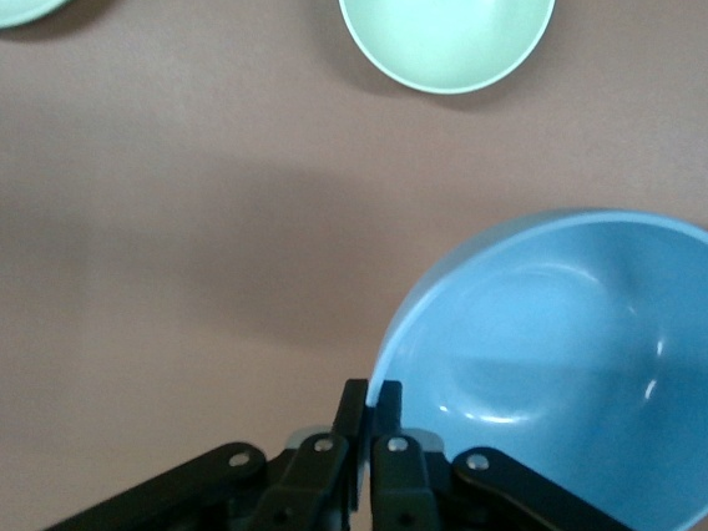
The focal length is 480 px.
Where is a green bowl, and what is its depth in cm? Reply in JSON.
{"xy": [446, 14], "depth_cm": 33.7}
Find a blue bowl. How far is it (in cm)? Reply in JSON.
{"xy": [602, 347], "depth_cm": 19.2}
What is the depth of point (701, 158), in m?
0.372
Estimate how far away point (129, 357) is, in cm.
39.0
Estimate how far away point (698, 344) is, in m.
0.171
